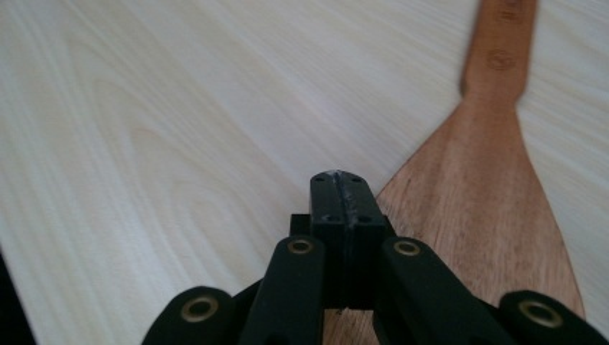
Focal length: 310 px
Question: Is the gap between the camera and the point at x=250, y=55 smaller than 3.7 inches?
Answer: no

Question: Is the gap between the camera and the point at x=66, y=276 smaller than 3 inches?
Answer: no

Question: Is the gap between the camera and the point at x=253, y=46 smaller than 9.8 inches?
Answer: yes

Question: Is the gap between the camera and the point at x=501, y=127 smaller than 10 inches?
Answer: yes

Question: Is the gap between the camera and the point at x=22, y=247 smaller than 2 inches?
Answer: no

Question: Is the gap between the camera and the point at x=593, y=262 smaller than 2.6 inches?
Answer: no

